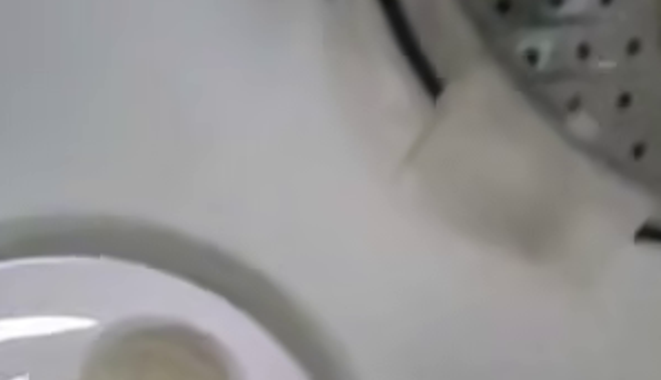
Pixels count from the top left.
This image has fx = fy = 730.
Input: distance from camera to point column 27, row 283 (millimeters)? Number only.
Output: 385
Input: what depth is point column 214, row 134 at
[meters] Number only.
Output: 0.434
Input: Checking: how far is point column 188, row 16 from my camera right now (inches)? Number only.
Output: 17.4
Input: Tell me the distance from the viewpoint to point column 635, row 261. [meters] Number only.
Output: 0.469
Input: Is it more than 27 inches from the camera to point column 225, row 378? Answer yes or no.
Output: no
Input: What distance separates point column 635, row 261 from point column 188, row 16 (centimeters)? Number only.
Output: 32.1
